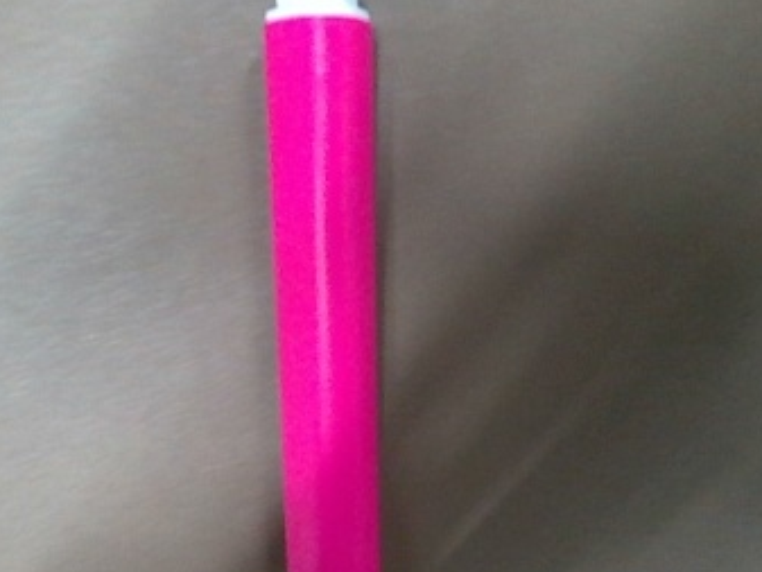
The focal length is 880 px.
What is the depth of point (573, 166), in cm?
14.5
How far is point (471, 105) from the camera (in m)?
0.141
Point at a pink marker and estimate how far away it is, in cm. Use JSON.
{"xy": [317, 26], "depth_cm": 11.3}
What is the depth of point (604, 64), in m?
0.141
